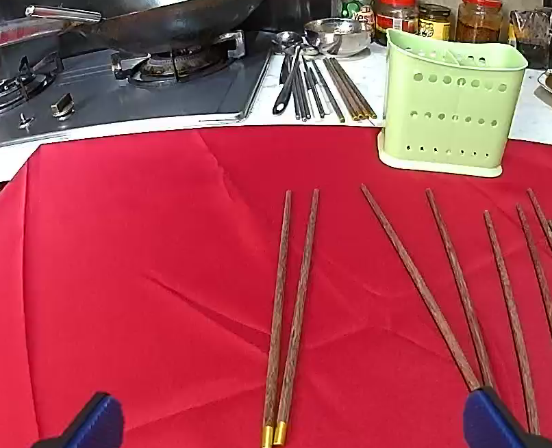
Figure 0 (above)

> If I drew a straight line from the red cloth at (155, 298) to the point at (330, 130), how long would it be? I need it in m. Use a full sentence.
The direct distance between the red cloth at (155, 298) and the point at (330, 130) works out to 0.299 m.
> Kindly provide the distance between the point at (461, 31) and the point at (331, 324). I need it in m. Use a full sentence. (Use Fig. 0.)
The real-world distance between the point at (461, 31) and the point at (331, 324) is approximately 0.725 m.
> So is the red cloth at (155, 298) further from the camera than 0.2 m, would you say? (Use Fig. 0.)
yes
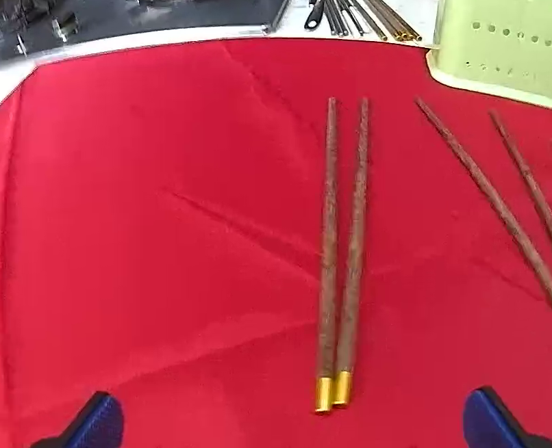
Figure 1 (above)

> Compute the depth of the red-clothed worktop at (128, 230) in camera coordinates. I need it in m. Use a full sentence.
The red-clothed worktop at (128, 230) sits 0.250 m from the camera.
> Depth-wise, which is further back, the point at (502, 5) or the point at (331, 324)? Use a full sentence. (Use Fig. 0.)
In terms of distance to the camera, between the point at (502, 5) and the point at (331, 324) the larger belongs to the point at (502, 5).
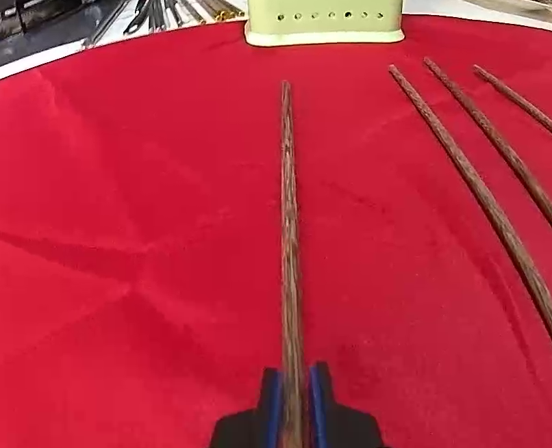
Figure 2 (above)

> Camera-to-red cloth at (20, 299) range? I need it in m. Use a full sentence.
The red cloth at (20, 299) has a depth from the camera of 0.159 m.
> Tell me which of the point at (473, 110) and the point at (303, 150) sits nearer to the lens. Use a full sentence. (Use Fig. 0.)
Between the point at (473, 110) and the point at (303, 150), the lens is nearest to the point at (473, 110).
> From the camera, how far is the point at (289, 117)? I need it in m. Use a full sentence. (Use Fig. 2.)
The z-distance from the camera to the point at (289, 117) is 0.244 m.
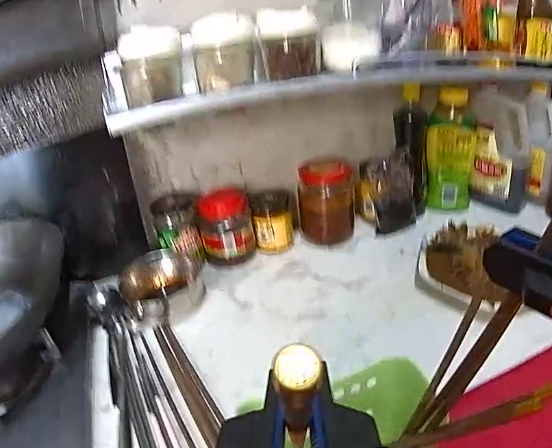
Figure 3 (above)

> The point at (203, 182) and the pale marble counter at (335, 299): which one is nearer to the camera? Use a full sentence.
The point at (203, 182) and the pale marble counter at (335, 299) differ in depth, and the closer of them is the pale marble counter at (335, 299).
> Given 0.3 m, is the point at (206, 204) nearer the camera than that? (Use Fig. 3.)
no
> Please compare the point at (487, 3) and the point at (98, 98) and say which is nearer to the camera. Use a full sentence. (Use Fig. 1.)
Comparing the point at (487, 3) with the point at (98, 98), the nearer to the camera is the point at (487, 3).
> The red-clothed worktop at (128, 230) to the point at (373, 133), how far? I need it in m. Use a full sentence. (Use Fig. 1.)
Going straight from the red-clothed worktop at (128, 230) to the point at (373, 133) covers 0.186 m.
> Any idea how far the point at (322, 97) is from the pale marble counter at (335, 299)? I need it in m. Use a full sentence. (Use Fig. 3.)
The point at (322, 97) and the pale marble counter at (335, 299) are 0.332 m apart.
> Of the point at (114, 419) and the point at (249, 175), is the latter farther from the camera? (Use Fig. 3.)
yes
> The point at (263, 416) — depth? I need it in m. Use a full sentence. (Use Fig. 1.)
The point at (263, 416) lies at roughly 0.168 m from the camera.
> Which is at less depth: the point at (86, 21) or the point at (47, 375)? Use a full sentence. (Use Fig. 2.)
Comparing the point at (86, 21) with the point at (47, 375), the nearer to the camera is the point at (47, 375).
